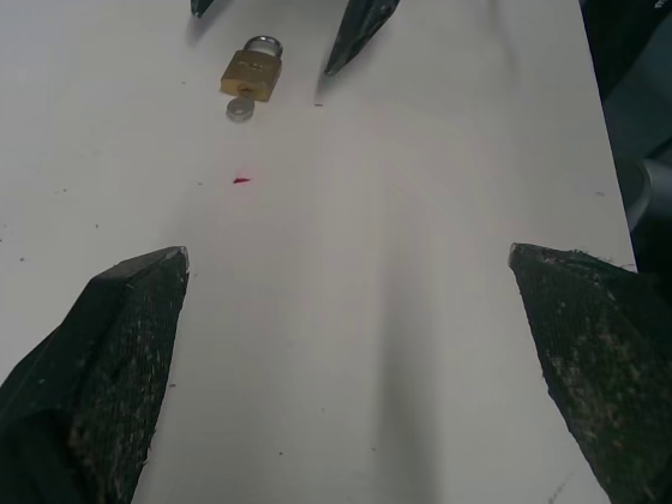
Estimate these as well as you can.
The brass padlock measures 2.3 centimetres across.
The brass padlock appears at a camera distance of 21.1 centimetres.
